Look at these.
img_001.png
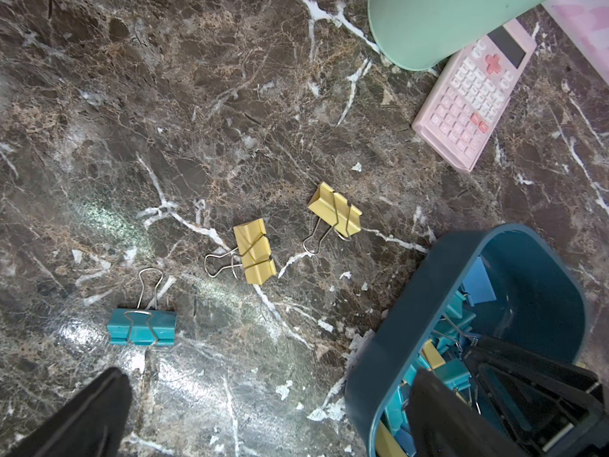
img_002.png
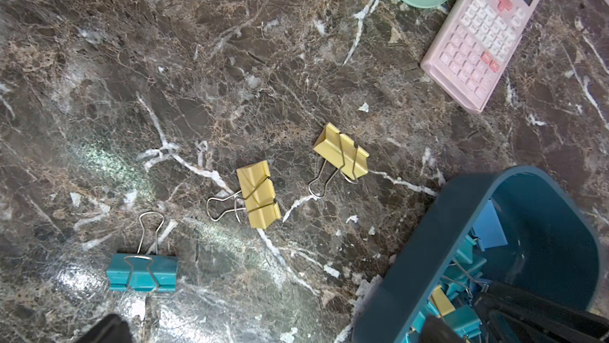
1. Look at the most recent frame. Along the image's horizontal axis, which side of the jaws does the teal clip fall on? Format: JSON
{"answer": "left"}
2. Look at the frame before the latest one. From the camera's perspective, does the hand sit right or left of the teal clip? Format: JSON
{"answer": "right"}
